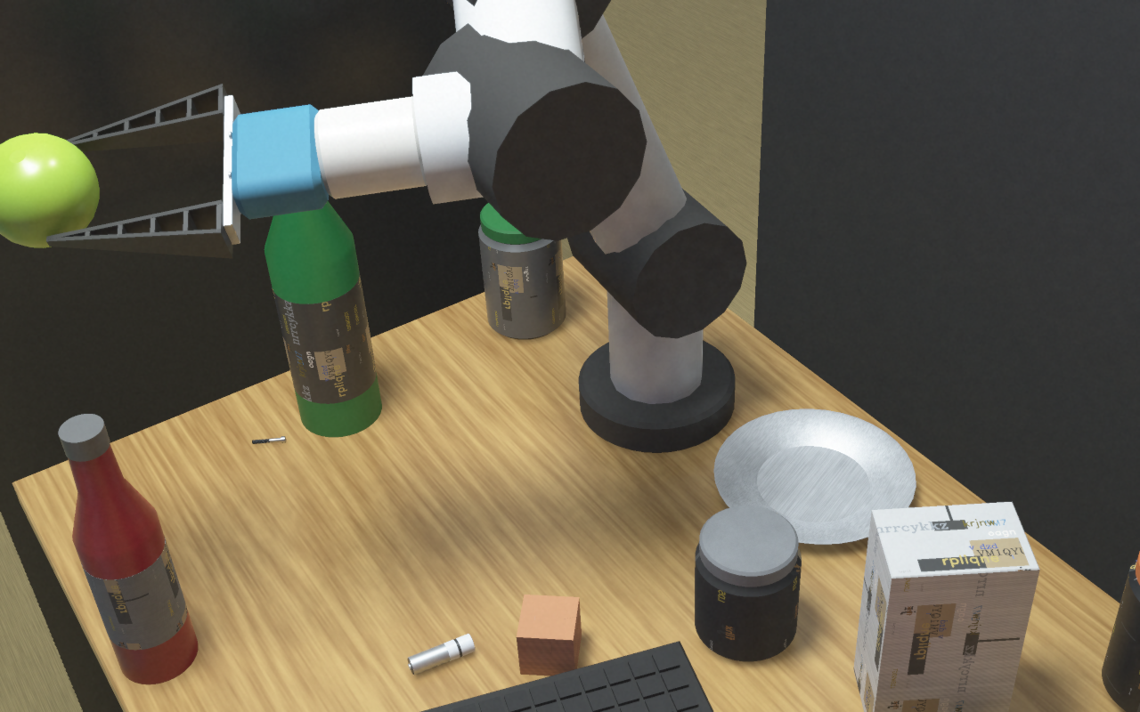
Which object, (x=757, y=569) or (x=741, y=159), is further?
(x=741, y=159)

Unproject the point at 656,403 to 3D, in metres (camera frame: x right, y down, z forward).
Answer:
(0.077, 0.042, 1.244)

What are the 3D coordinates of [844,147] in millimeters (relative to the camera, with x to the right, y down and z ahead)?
(287, -218, 1466)

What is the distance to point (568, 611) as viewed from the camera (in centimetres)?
104.7

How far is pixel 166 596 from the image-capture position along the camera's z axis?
3.377ft

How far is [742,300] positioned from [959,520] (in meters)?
2.122

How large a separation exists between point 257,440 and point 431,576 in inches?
9.53

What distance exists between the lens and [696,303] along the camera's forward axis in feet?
3.829

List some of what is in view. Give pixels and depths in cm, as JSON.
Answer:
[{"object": "block", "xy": [549, 635], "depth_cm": 103.0}]

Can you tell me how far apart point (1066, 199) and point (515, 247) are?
1.625 feet

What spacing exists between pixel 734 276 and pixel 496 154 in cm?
37.4

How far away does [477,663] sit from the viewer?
3.499ft

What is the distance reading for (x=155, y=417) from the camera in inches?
63.27

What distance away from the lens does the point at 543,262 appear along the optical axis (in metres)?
1.332

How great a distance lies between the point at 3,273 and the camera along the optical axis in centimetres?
141.7

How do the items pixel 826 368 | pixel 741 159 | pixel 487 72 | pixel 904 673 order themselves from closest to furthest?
pixel 487 72 → pixel 904 673 → pixel 826 368 → pixel 741 159

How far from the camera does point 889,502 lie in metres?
1.165

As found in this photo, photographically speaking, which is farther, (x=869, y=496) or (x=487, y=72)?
(x=869, y=496)
